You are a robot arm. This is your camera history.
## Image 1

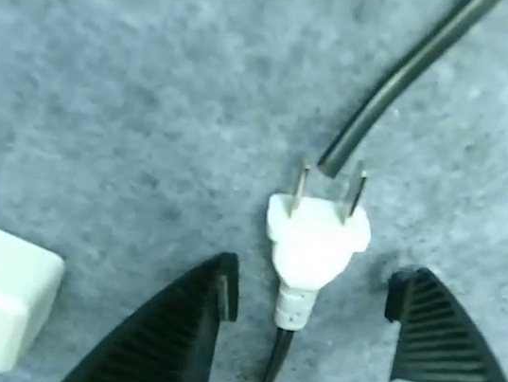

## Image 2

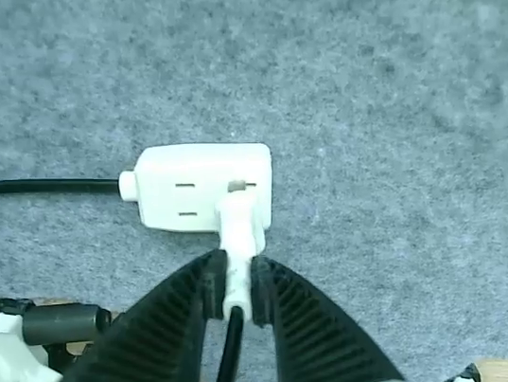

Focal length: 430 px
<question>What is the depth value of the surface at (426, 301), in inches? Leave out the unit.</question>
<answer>7.9</answer>
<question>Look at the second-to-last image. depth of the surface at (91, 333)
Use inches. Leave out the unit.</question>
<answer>5.1</answer>
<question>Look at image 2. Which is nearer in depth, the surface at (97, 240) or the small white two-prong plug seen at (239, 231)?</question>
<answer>small white two-prong plug seen at (239, 231)</answer>
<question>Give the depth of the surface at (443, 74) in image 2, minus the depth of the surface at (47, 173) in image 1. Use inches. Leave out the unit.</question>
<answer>1.9</answer>
